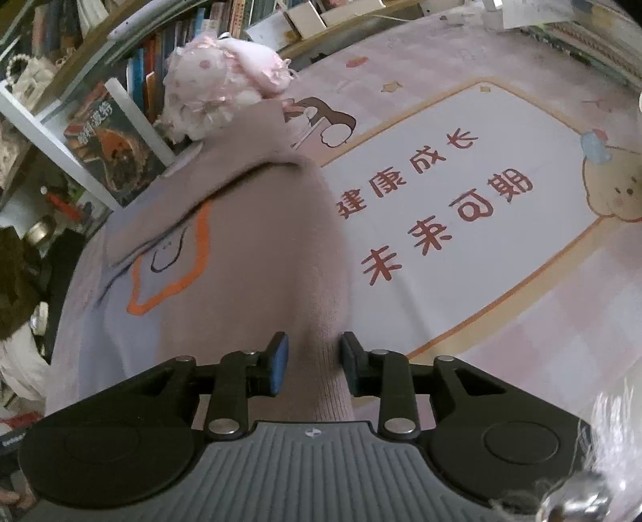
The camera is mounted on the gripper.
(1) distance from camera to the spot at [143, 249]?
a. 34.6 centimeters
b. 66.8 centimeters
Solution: a
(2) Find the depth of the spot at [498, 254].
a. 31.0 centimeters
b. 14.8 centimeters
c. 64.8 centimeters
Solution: b
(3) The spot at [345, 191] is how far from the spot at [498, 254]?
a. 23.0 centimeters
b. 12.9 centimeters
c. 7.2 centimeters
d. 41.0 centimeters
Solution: b
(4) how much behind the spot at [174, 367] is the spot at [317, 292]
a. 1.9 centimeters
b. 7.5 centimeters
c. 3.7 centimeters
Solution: b
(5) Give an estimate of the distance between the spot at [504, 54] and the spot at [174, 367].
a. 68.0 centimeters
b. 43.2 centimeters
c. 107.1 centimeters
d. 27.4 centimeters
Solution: b
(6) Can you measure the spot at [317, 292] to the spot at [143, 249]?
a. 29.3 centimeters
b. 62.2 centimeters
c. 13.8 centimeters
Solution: a
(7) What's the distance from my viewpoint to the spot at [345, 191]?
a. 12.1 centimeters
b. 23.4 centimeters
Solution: b
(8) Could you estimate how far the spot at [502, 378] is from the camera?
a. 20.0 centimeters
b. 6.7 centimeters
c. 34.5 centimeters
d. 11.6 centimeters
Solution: d
